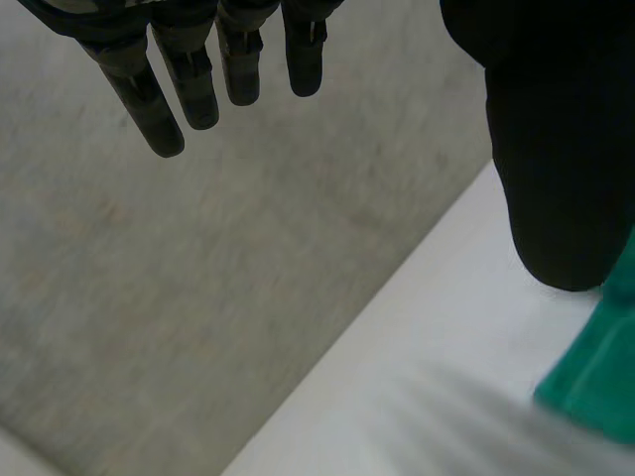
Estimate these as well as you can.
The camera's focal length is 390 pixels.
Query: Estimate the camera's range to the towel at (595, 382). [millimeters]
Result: 259 mm
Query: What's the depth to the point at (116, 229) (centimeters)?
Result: 59.6 cm
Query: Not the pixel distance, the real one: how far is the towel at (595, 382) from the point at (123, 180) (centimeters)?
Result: 62.4 cm
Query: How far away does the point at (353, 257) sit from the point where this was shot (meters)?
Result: 0.670 m
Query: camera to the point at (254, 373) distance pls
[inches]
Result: 24.8 in
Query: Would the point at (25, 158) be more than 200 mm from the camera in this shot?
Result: yes
